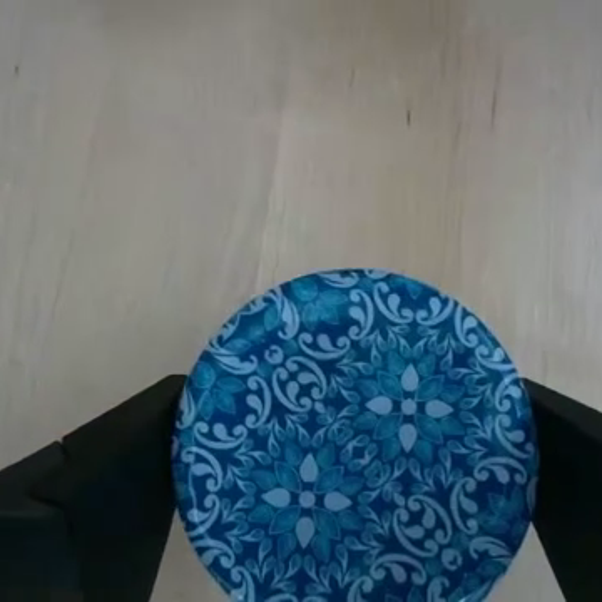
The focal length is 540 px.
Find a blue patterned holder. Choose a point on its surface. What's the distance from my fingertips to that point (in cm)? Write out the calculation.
Where the fingertips would meet: at (346, 401), depth ≈ 11.0 cm
Blue patterned holder: at (355, 462), depth ≈ 8.5 cm
Forward = object depth − fingertip depth = 8.5 − 11.0 = -2.5 cm
Right of the fingertips ≈ -0.1 cm
Down from the fingertips ≈ 0.6 cm
Straight-line distance = √(forward² + right² + down²) = √((-2.5)² + (-0.1)² + 0.6²) = 2.6 cm
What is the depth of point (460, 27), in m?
0.156
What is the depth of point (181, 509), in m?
0.085
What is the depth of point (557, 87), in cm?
15.4
